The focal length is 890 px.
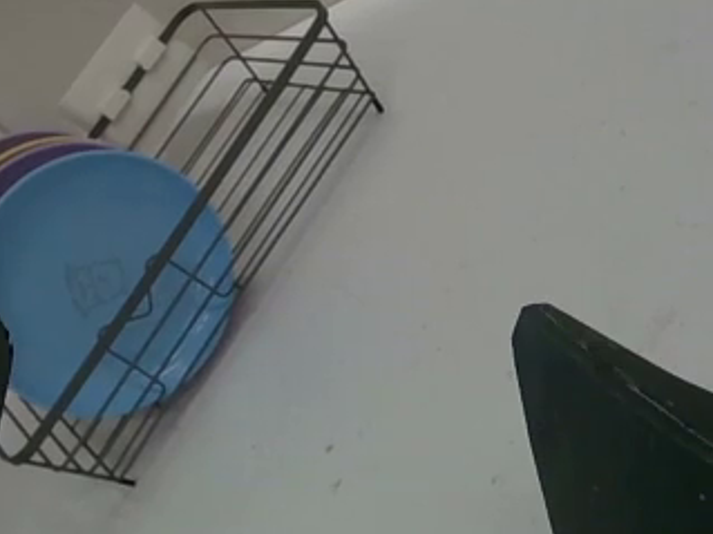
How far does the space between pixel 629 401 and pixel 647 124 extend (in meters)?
0.477

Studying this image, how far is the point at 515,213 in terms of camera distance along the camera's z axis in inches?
22.56

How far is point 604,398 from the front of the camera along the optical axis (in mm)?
110

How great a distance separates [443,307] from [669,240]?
0.144 metres

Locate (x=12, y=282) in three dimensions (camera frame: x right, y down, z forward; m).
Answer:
(-0.249, 0.011, 0.623)

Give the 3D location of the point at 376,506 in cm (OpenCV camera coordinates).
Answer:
(1.1, 13.7, 51.9)

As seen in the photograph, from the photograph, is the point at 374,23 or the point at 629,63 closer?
the point at 629,63

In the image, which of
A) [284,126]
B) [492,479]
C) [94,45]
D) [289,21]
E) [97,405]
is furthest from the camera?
[94,45]

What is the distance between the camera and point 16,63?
40.51 inches

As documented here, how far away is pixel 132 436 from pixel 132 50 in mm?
358

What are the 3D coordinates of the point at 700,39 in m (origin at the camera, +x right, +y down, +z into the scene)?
(0.213, -0.142, 0.554)

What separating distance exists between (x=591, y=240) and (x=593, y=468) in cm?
42.6

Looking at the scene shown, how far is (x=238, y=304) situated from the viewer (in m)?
0.708

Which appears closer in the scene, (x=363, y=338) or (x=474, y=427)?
(x=474, y=427)

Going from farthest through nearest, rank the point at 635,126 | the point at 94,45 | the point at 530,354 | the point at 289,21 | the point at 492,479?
the point at 94,45 > the point at 289,21 > the point at 635,126 > the point at 492,479 > the point at 530,354

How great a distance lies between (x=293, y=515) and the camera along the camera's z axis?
555 millimetres

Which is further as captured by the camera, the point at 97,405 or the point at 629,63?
the point at 97,405

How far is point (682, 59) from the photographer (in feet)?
1.819

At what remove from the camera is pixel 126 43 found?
81.0 cm

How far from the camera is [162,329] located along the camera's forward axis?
0.657 meters

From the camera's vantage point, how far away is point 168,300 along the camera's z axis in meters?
0.658

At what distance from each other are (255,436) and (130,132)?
348 millimetres

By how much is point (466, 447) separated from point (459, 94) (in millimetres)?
288
